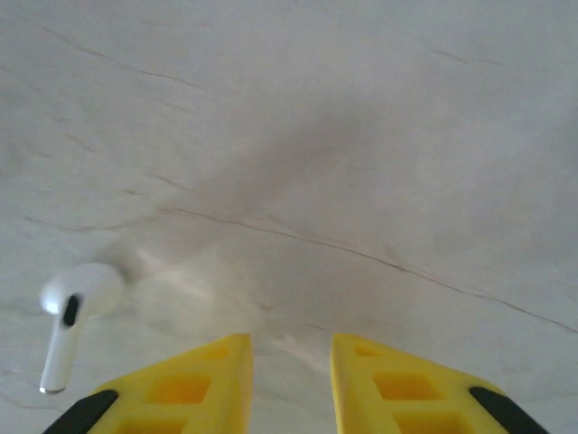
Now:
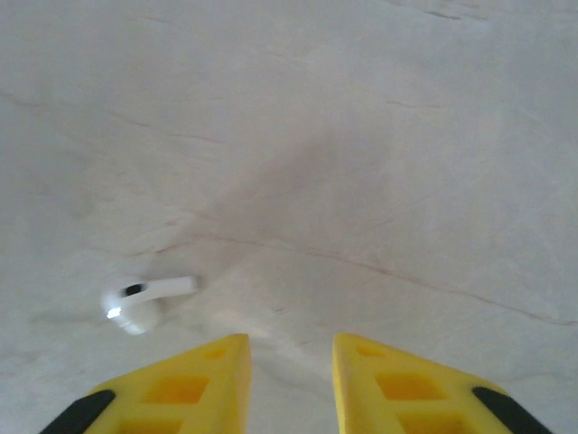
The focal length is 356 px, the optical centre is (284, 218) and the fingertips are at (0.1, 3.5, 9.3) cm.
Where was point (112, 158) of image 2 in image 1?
[53, 99]
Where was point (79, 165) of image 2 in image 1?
[6, 104]
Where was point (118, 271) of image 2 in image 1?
[57, 249]
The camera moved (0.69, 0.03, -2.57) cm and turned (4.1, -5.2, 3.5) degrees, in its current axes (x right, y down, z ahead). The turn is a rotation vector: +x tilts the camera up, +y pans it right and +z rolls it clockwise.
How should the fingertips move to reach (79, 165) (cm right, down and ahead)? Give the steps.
Match in image 1: (6, 104)
Lens distortion: small
Without the rotation = (6, 104) rotated by (-4.1, 5.2, -3.5) degrees = (54, 152)
Parallax in x = 54 - 79 = -25 px
Pixels from centre = 54 - 284 = -230 px
Depth = (focal length * move right - pixels from centre * move ahead) / parallax = (356 * 0.69 - (-230) * (-2.57)) / (-25) = (245.64 - 591.1) / (-25) = -345.46 / (-25) = 13.8 cm
Right of the camera = (x - centre x) * depth / focal length = (79 - 284) * 13.8 / 356 = -7.9 cm
Down from the camera = (y - centre y) * depth / focal length = (165 - 218) * 13.8 / 356 = -2.1 cm
Offset = (right, down, depth) - fingertips = (-7.9, -2.1, 13.8) - (0.1, 3.5, 9.3) = (-8.0, -5.6, 4.5) cm
Between the fingers? no
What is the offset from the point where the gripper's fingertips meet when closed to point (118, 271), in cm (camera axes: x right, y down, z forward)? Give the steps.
Match in image 1: (57, 249)
Lens distortion: small
Without the rotation = (57, 249) rotated by (-4.1, 5.2, -3.5) degrees = (101, 285)
Parallax in x = 101 - 118 = -17 px
Pixels from centre = 101 - 284 = -183 px
Depth = (focal length * move right - pixels from centre * move ahead) / parallax = (356 * 0.69 - (-183) * (-2.57)) / (-17) = (245.64 - 470.31) / (-17) = -224.67 / (-17) = 13.2 cm
Right of the camera = (x - centre x) * depth / focal length = (118 - 284) * 13.2 / 356 = -6.2 cm
Down from the camera = (y - centre y) * depth / focal length = (271 - 218) * 13.2 / 356 = 2.0 cm
Offset = (right, down, depth) - fingertips = (-6.2, 2.0, 13.2) - (0.1, 3.5, 9.3) = (-6.3, -1.5, 3.9) cm
Between the fingers? no
